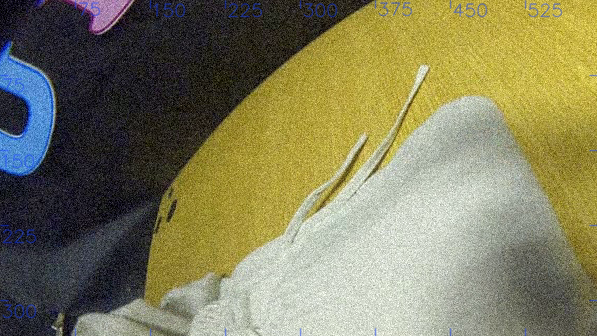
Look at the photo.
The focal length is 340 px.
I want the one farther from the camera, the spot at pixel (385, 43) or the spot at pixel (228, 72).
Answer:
It's the spot at pixel (228, 72).
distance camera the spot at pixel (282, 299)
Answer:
I'd estimate 23.7 centimetres.
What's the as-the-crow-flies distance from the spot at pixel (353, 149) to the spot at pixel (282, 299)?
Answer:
Roughly 14.4 centimetres in a straight line.
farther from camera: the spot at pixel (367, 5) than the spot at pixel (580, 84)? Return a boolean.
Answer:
true
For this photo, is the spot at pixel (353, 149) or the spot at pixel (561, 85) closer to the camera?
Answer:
The spot at pixel (561, 85) is nearer.
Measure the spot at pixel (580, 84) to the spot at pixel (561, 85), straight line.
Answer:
Close to 1.3 centimetres.
